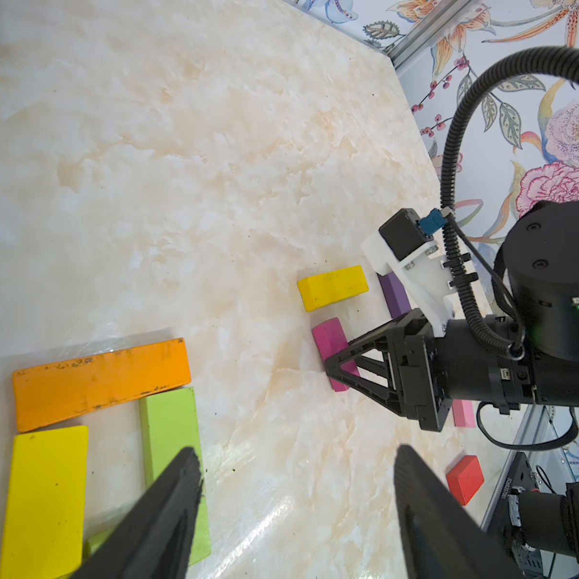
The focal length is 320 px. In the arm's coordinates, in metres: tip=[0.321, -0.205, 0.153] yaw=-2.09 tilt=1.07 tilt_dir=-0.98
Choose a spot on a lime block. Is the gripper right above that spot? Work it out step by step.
Lime block: pixel (171, 431)
Where the gripper would land: (155, 455)
Gap right in the image ≈ 0.006 m
Gap up in the image ≈ 0.012 m
Image right, in the arm's axes = (cos(yaw), sin(yaw)) = (cos(-2.09), sin(-2.09)) = (-0.496, -0.868)
Image up, in the arm's axes = (-sin(yaw), cos(yaw)) = (0.868, -0.496)
Move = gap right × image right + gap up × image up = 0.006 × (-0.496, -0.868) + 0.012 × (0.868, -0.496) = (0.007, -0.011) m
Target = tip + move = (0.321, -0.205) + (0.007, -0.011) = (0.328, -0.216) m
Length of the move = √(0.007² + (-0.011)²) = 0.013 m
Lined up (within 0.02 m)? 0.013 < 0.02, so yes
